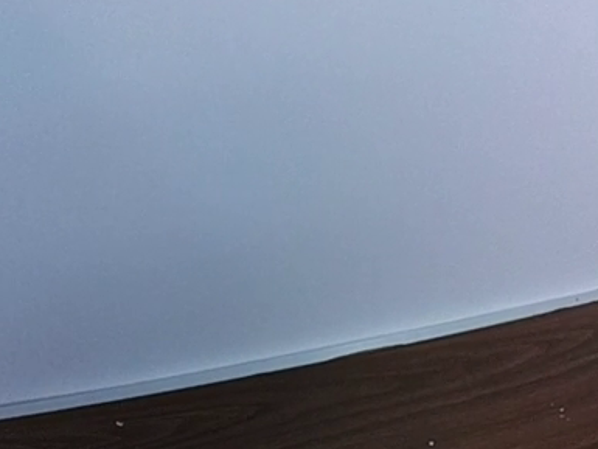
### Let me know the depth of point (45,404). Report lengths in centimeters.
50.8

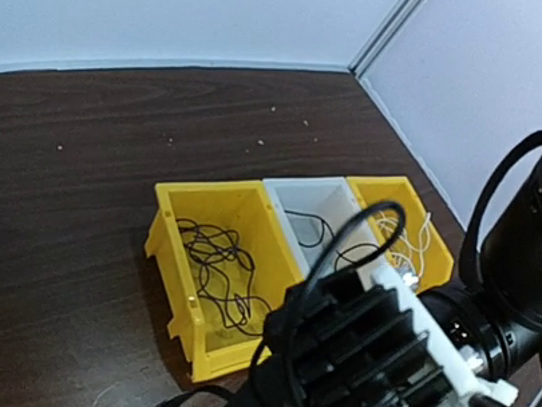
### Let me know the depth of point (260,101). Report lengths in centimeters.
69.7

